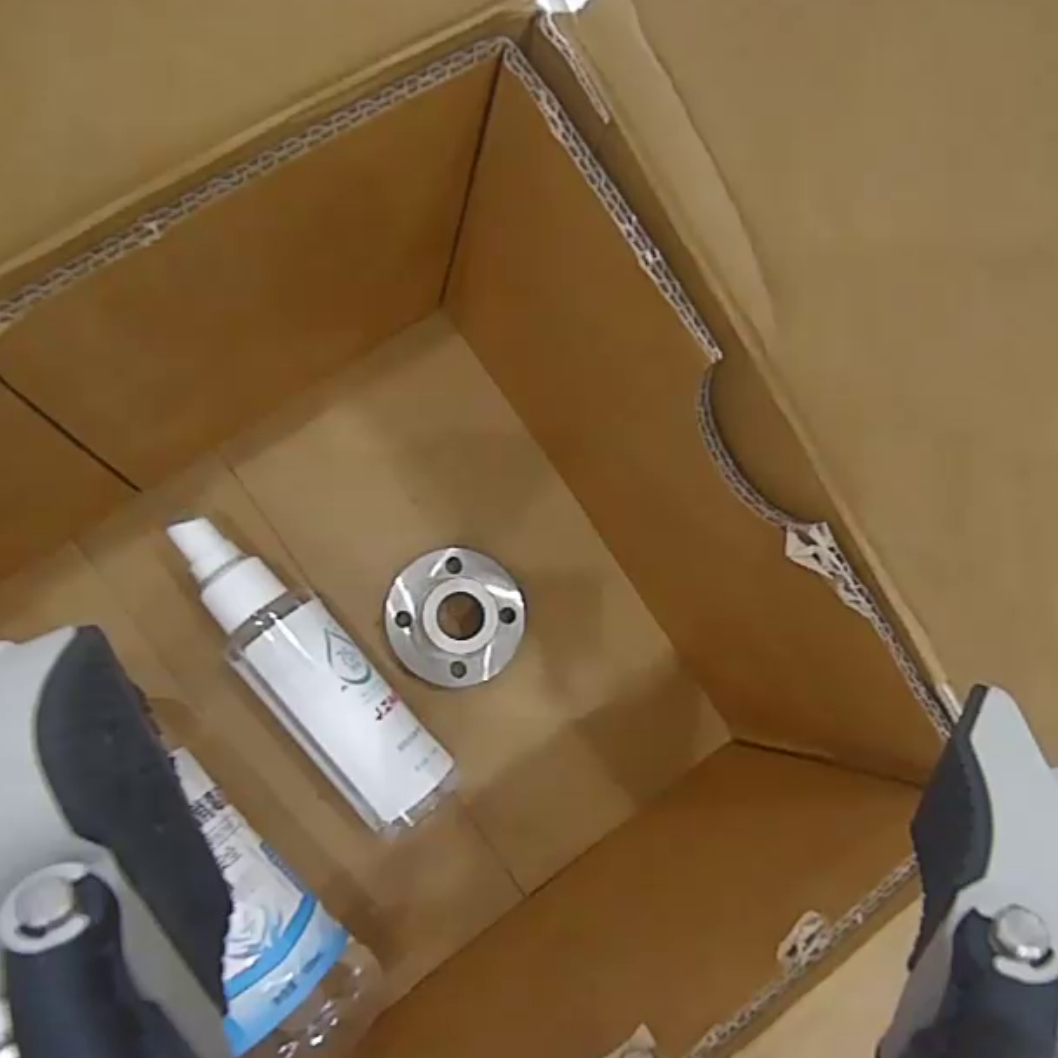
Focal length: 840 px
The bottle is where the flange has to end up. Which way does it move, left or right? left
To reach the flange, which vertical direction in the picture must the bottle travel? up
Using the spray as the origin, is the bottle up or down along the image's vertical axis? down
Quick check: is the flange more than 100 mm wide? No.
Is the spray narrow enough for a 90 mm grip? Yes.
